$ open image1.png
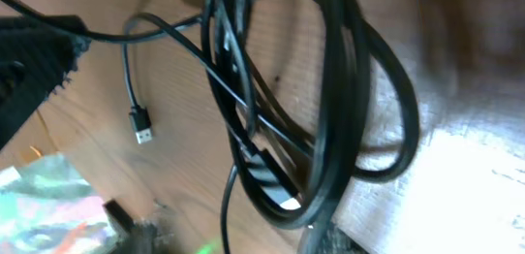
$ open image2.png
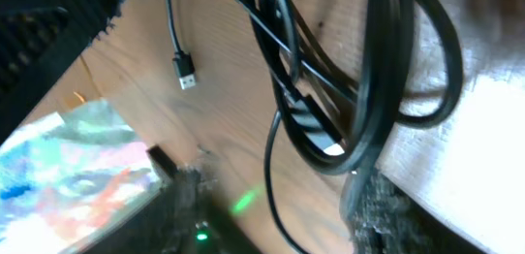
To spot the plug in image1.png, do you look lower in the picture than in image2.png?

yes

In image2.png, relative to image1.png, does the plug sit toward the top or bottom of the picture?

top

